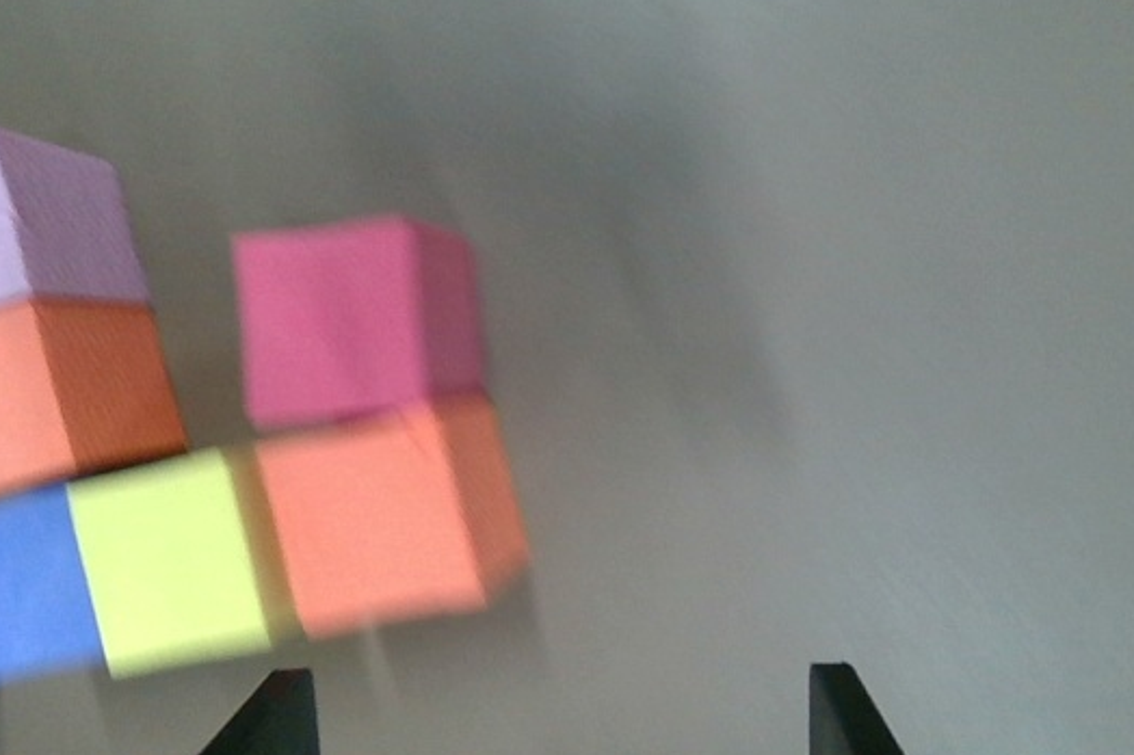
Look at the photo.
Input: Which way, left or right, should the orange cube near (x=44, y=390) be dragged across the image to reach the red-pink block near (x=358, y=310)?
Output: Right.
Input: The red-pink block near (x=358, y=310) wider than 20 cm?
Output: Nope.
